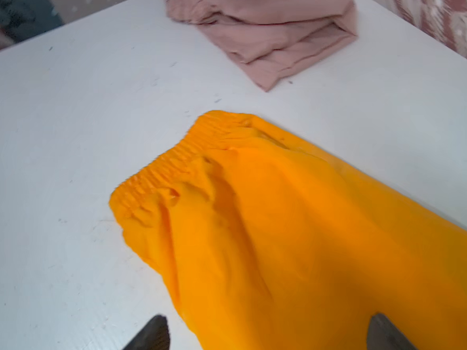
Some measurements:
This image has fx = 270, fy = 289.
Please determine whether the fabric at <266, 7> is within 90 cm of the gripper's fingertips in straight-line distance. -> Yes.
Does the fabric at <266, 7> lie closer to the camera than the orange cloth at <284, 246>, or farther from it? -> Farther.
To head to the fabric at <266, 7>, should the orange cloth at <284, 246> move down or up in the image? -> Up.
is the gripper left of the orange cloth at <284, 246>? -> Yes.
